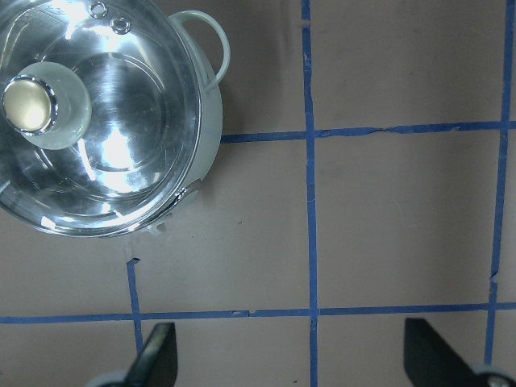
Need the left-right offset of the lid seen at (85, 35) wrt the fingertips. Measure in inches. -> 7.2 to the left
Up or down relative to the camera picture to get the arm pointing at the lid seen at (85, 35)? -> up
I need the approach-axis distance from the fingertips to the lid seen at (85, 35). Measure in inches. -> 8.8
